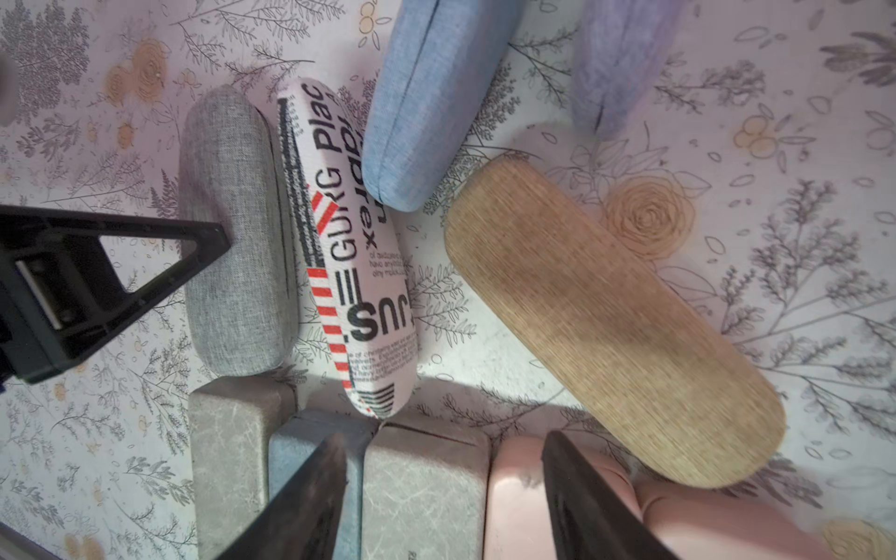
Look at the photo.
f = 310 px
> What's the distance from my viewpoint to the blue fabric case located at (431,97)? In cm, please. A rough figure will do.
That's 13 cm.
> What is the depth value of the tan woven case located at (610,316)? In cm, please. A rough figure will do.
Depth: 14 cm.
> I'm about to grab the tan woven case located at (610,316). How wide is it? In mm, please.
Around 61 mm, I'd say.
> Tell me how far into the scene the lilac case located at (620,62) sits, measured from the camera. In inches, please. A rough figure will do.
Close to 4 in.
